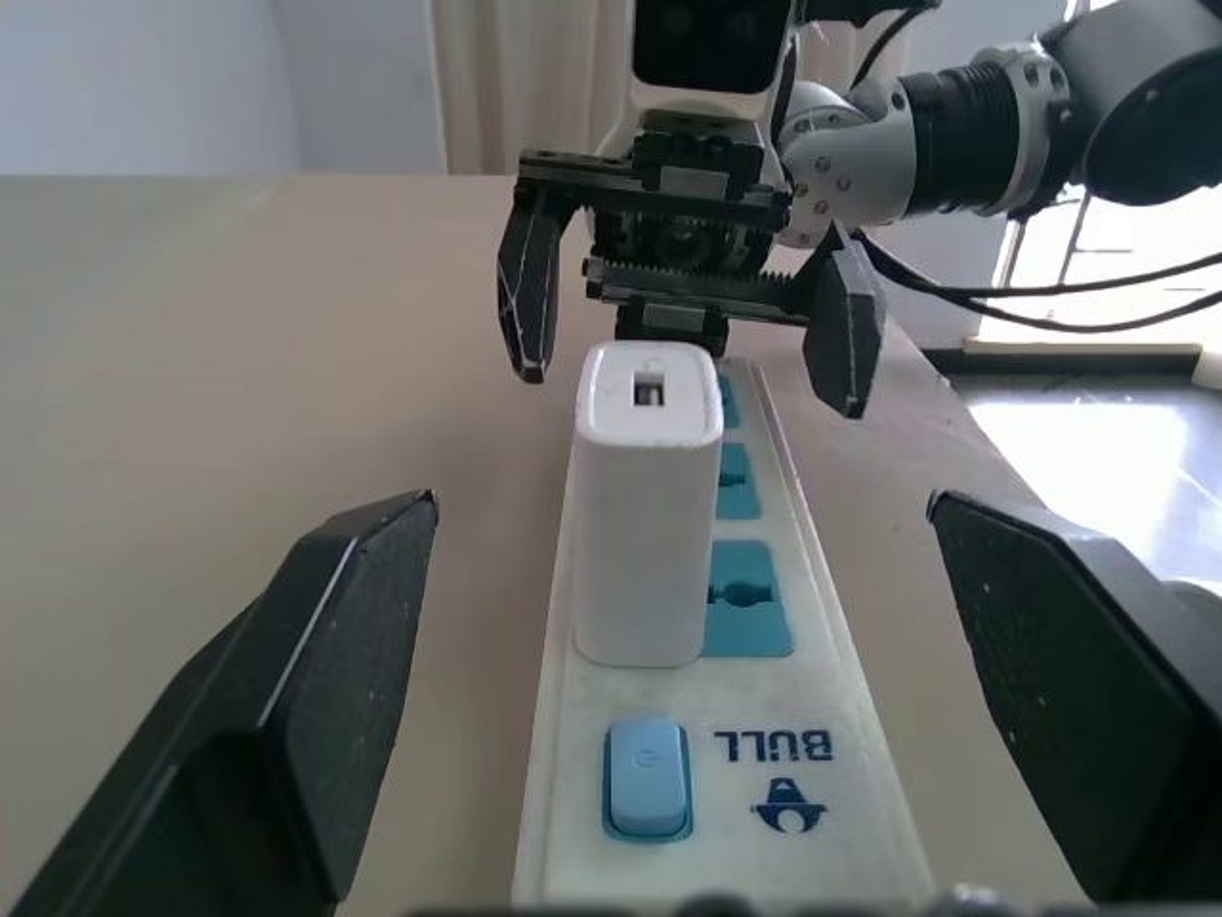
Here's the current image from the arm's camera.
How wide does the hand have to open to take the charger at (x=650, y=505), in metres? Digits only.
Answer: 0.023
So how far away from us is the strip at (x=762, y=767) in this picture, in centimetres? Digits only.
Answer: 11.6
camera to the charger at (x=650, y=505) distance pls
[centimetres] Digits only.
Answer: 11.6
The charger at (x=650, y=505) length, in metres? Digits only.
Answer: 0.058
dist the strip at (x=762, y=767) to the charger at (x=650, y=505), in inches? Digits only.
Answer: 1.7
